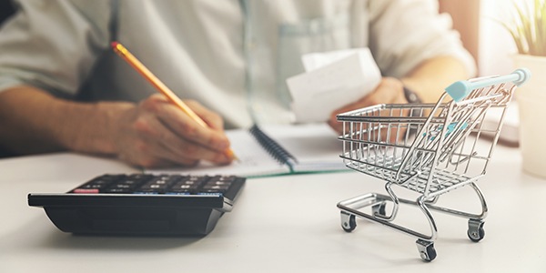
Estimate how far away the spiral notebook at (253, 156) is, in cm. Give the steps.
Endpoints: (145, 169), (339, 154)
Actual size ≈ 27.2 cm
Apparent size = √((339 − 145)² + (169 − 154)²) = 195 px
Focal length ≈ 570 px
Distance from the camera = focal length × actual size / apparent size = 570 × 27.2 / 195 = 79.5 cm
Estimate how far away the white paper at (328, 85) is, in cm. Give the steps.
Endpoints: (290, 94), (381, 74)
Actual size ≈ 12.1 cm
Apparent size = √((381 − 290)² + (94 − 74)²) = 93 px
Distance from the camera = focal length × actual size / apparent size = 570 × 12.1 / 93 = 74.2 cm
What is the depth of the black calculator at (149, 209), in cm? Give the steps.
Endpoints: (27, 204), (233, 206)
Actual size ≈ 17.3 cm
Apparent size = √((233 − 27)² + (206 − 204)²) = 206 px
Distance from the camera = focal length × actual size / apparent size = 570 × 17.3 / 206 = 47.9 cm
